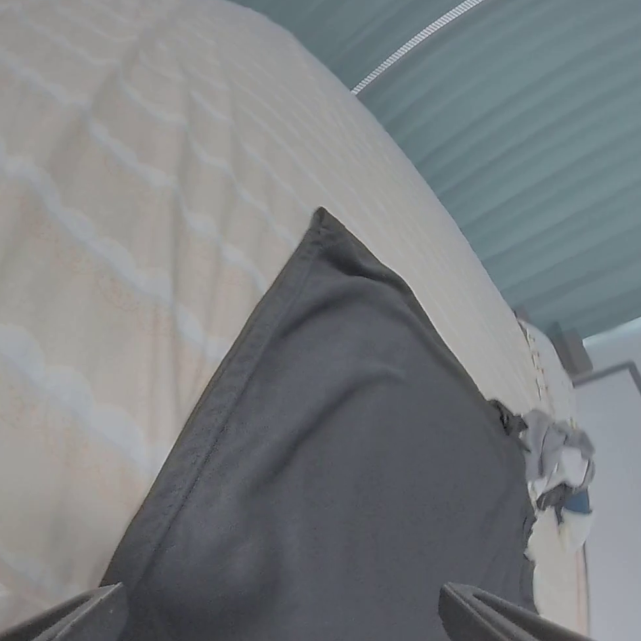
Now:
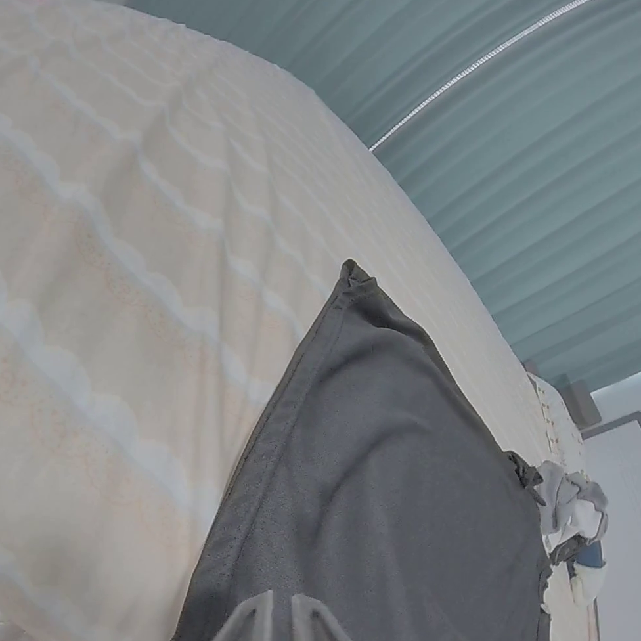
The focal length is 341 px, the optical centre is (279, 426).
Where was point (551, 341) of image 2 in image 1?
[543, 287]
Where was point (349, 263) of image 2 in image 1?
[319, 211]
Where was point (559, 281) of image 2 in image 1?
[552, 227]
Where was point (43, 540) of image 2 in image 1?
[12, 508]
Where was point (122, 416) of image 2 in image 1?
[77, 384]
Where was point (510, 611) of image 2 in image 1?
[490, 558]
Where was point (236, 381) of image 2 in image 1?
[192, 340]
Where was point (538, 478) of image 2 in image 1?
[523, 426]
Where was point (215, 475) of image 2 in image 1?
[173, 435]
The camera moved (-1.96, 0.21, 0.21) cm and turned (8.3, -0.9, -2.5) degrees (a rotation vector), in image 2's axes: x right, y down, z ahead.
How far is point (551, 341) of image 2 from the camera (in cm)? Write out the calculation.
Same point in image 1: (543, 287)
Lens distortion: too large to triangulate
Depth by eye ≈ 150.5 cm
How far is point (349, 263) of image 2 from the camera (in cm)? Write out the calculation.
Same point in image 1: (319, 211)
Lens distortion: too large to triangulate
Depth by eye ≈ 34.9 cm
